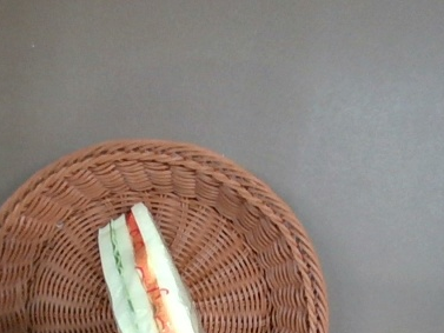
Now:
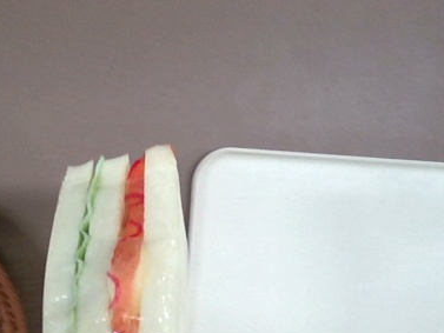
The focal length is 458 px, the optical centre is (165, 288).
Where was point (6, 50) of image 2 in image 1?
[344, 18]
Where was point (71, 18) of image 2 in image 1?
out of view
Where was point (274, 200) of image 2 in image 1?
out of view
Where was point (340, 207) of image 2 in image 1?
out of view
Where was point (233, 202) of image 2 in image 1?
out of view
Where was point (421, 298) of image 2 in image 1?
out of view
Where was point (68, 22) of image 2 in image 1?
out of view
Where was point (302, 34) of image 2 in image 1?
out of view
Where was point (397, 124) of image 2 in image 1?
out of view
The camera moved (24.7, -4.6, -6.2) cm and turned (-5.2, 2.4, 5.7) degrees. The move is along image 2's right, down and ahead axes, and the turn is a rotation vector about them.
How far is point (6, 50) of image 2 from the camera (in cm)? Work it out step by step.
In image 1: (344, 18)
Lens distortion: small
With the camera's turn undone = (344, 18) rotated by (5.2, -2.4, -5.7) degrees = (302, -53)
Disparity in x = 302 − 6 = 296 px
Pixels from centre = 302 − 165 = 137 px
Depth = (focal length × move right − pixels from centre × move ahead) ÷ disparity = (458 × 24.7 − 137 × (-6.2)) ÷ 296 = (11312.6 − (-849.4)) ÷ 296 = 12162 ÷ 296 = 41.1 cm
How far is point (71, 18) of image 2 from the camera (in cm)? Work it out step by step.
In image 1: out of view, so can't triangulate
Depth ≈ 40.1 cm
